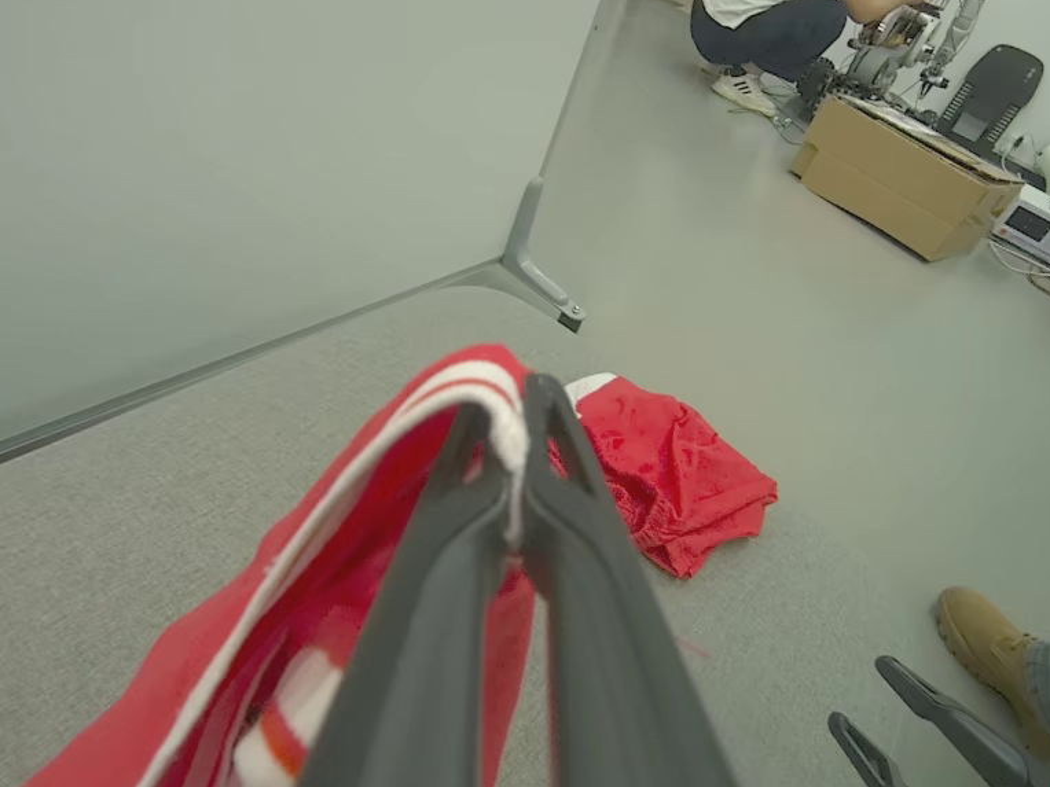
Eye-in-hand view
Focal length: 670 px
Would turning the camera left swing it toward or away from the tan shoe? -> Away from
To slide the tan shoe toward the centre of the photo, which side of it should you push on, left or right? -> Right
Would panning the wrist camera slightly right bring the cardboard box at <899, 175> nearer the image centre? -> Yes
